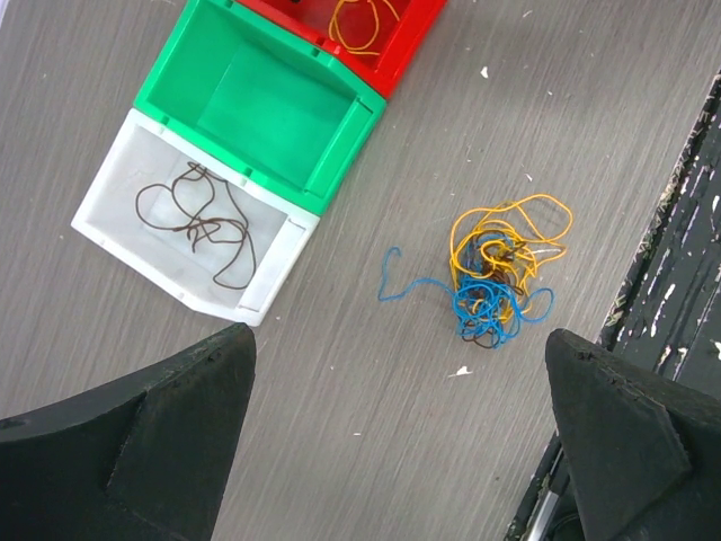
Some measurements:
Set the gripper width for the white bin located at (149, 154): how wide is it in centimetres? Answer in JSON.

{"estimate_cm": 11.9}

What's the camera depth reading for the green plastic bin located at (268, 104) in centimetres? Answer in JSON.

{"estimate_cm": 47.8}

Estimate how far the white bin located at (149, 154) lies from the green plastic bin located at (268, 104) in the physical scene. Answer in centimetres. Answer in JSON.

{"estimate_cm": 12.1}

What's the depth to the white bin located at (149, 154) in centimetres? Answer in JSON.

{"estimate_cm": 44.6}

Actual length of the white bin located at (149, 154), please. Answer in centimetres. Answer in JSON.

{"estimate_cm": 18.6}

From this vantage point, how far off is the red bin located at (368, 30) in centimetres? Answer in JSON.

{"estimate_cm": 46.2}

